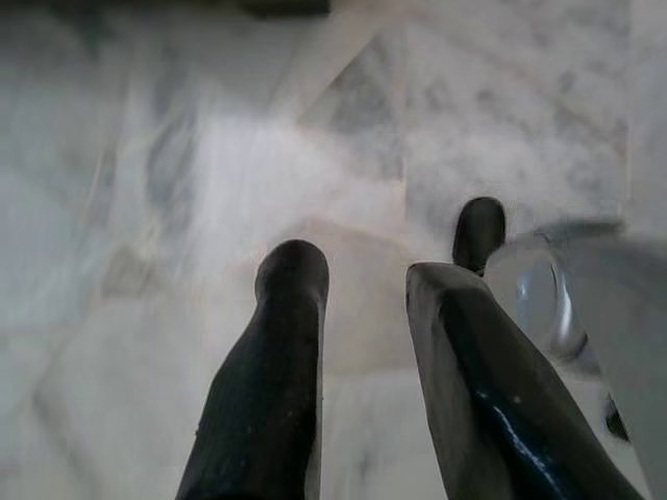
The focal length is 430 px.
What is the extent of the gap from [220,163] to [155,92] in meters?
0.158

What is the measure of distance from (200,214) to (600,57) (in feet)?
2.033

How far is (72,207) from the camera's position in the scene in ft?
2.262

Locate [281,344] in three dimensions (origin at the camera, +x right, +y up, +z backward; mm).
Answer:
(-8, -14, -63)

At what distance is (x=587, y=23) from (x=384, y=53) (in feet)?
0.924

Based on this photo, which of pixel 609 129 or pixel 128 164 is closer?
pixel 609 129

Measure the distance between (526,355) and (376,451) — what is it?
2.137 feet

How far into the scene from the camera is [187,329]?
26.35 inches

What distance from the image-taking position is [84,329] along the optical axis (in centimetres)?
69.4

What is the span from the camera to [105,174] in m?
0.679

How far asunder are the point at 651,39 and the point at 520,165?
0.785 ft

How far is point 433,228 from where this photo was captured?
0.615 metres

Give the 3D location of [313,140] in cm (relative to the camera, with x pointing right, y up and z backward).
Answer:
(-3.5, 16.2, -63.1)

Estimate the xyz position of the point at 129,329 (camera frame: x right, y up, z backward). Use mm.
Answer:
(-334, -131, -683)

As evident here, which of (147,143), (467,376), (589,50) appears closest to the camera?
(467,376)

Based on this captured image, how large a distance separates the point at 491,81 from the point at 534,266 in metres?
0.402

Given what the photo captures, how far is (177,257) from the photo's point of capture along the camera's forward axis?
665 mm

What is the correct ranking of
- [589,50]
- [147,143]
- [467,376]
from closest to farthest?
[467,376]
[589,50]
[147,143]

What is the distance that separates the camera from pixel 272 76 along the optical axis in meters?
0.636

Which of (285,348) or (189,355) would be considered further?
(189,355)

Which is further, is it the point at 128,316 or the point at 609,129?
the point at 128,316

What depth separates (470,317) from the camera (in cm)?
6.9

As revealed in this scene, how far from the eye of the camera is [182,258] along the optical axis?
2.180ft
